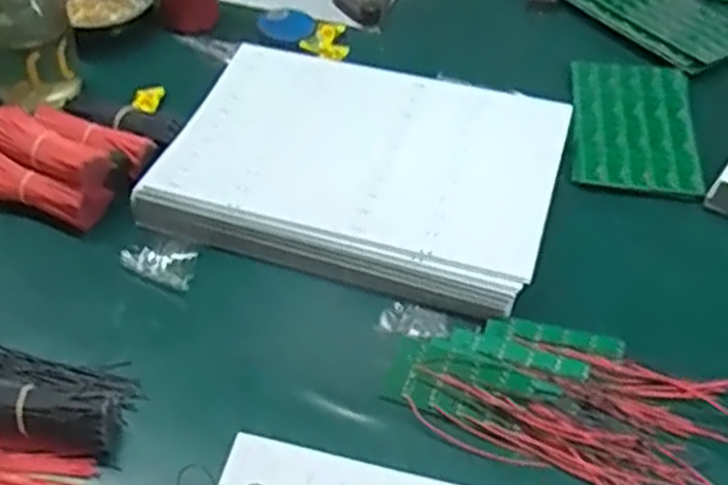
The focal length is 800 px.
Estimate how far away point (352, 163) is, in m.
0.69
